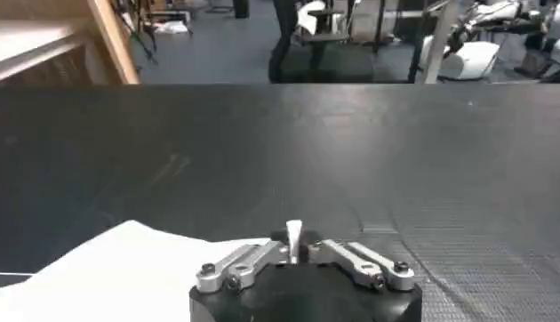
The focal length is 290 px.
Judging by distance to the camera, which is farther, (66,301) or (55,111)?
(55,111)

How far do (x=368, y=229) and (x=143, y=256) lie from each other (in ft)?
0.567

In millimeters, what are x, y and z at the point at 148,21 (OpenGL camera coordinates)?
(-1822, 1929, -4027)

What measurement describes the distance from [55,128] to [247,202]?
0.309m

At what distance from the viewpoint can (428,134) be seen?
12.98 inches

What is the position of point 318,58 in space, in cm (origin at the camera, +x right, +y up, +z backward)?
(18.2, 48.1, -136.5)

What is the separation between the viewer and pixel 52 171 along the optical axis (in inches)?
12.05

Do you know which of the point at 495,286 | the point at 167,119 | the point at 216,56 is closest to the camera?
the point at 495,286

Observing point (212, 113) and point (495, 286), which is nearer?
point (495, 286)

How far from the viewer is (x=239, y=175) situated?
0.287 m

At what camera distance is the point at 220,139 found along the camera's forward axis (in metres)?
0.343

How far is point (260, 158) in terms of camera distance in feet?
1.010

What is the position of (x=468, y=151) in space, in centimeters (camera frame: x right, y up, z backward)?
(19.8, 1.0, -30.1)

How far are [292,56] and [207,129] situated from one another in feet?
3.860

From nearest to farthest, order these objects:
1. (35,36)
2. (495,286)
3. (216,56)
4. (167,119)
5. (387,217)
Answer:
(495,286) → (387,217) → (167,119) → (35,36) → (216,56)

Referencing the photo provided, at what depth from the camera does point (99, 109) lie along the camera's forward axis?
16.64 inches

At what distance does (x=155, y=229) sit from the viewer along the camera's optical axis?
23.5 cm

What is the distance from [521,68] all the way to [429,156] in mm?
2891

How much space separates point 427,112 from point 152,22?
15.727 feet

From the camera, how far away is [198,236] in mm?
228

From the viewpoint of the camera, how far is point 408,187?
262 millimetres

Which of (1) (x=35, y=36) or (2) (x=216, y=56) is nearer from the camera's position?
(1) (x=35, y=36)

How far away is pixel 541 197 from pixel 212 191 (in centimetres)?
28.8
